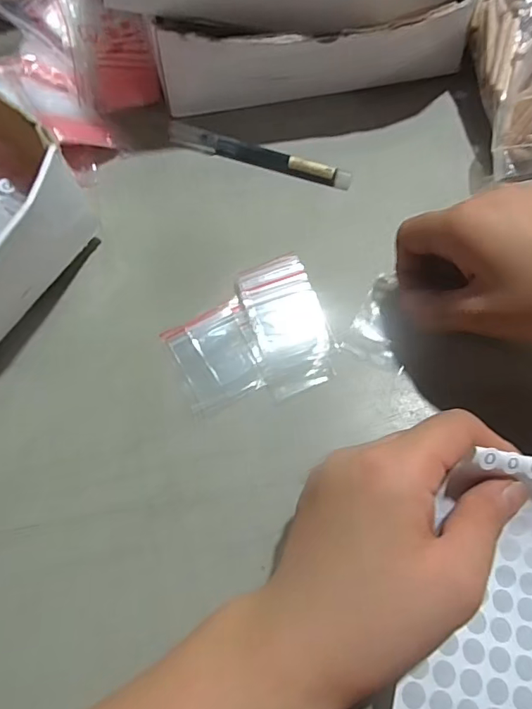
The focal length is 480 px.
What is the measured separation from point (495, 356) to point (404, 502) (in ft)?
0.523

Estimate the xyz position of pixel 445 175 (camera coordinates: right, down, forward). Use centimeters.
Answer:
(13.0, -12.8, 34.7)

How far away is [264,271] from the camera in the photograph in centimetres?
30.8

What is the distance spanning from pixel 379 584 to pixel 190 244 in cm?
24.2

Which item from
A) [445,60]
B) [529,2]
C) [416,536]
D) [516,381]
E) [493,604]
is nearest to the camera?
[416,536]

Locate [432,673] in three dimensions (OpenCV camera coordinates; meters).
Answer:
(0.070, 0.135, 0.195)

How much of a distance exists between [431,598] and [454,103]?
36.3 centimetres

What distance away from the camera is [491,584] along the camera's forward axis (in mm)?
215

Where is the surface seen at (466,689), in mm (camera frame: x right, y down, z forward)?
(85, 142, 194)

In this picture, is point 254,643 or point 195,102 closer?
point 254,643

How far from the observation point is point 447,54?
1.206 feet

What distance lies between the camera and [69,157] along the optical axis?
36.3 centimetres

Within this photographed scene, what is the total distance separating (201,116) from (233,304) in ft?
0.565

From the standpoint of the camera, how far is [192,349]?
0.294 meters

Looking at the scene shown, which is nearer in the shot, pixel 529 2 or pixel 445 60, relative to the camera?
pixel 529 2

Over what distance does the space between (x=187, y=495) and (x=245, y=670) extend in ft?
0.336

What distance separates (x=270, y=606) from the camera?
0.182 meters

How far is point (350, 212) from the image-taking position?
34.1 centimetres

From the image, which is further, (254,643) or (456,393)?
(456,393)

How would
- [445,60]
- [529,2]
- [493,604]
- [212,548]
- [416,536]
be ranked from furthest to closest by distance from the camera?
[445,60] > [529,2] > [212,548] > [493,604] > [416,536]

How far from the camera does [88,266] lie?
32.4cm

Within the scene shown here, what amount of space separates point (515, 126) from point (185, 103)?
234 mm

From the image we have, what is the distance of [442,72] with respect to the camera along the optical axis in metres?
0.379
